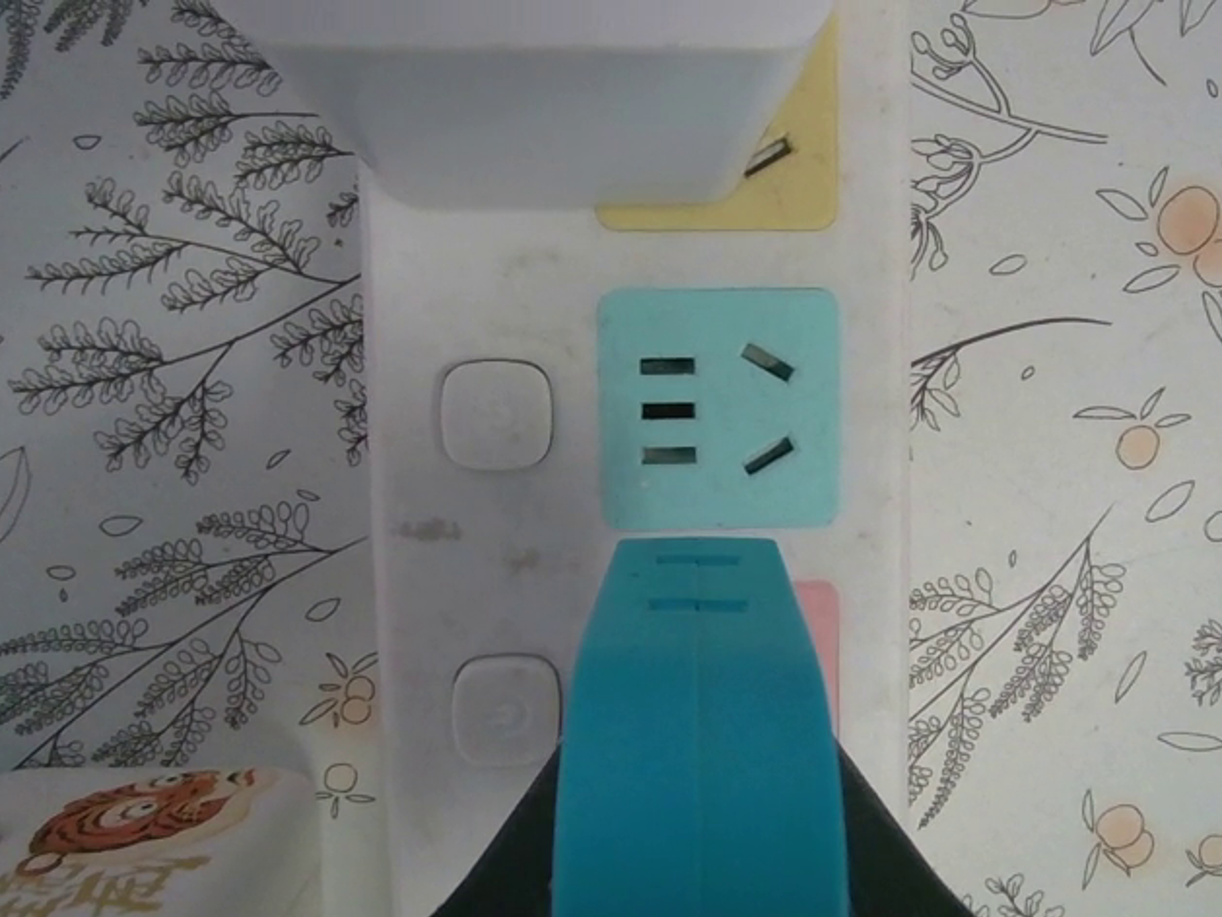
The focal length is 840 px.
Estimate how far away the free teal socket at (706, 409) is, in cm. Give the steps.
Actual size ≈ 3.4 cm
Endpoints: (599, 409), (840, 409)
Apparent size = 840 - 599 = 241 px
Distance = focal length · actual size / apparent size = 840 · 3.4 / 241 = 11.9 cm
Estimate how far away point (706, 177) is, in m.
0.104
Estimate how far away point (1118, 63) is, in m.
0.150
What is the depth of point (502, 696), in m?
0.119
